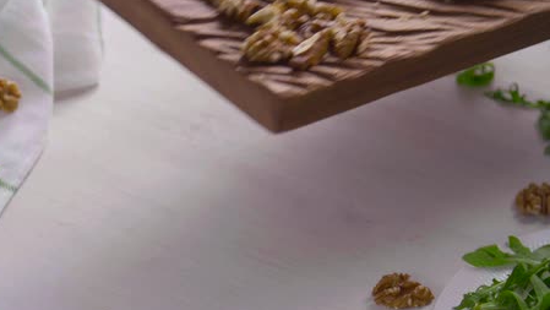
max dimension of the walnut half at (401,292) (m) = 0.032
